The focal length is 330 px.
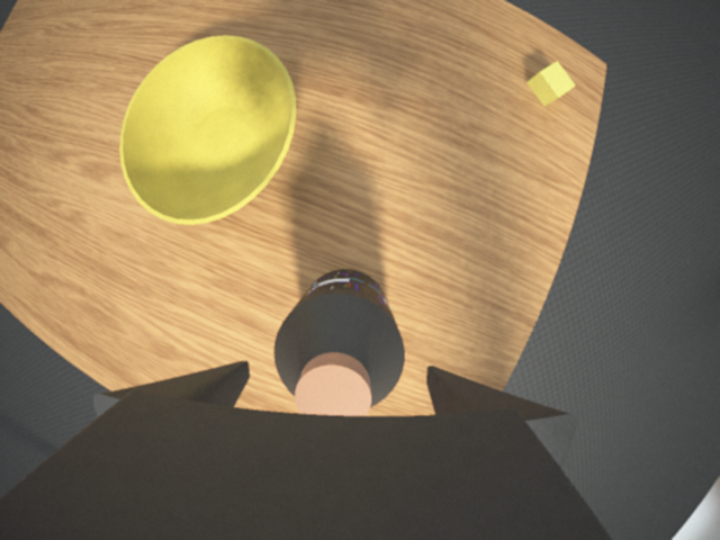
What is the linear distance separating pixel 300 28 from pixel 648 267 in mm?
1751

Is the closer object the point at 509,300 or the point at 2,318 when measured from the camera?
the point at 509,300

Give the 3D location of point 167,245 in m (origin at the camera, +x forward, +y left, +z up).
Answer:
(0.254, 0.168, 0.021)

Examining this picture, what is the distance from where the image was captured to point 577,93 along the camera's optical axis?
23.8 cm

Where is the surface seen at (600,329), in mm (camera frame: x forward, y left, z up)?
(1215, -1094, -269)

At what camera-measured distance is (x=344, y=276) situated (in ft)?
0.716

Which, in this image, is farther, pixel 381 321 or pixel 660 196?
pixel 660 196

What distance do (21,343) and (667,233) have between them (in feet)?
12.052

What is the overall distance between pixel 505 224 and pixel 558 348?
4.174 ft

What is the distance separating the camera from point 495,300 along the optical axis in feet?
0.858

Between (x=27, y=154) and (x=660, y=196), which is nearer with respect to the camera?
(x=27, y=154)

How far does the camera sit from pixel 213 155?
24.1 centimetres

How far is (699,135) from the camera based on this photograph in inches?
42.81

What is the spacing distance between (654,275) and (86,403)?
3.029m

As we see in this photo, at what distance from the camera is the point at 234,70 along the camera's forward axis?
21.5 cm

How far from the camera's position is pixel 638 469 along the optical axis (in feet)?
4.443

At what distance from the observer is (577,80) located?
23.6cm
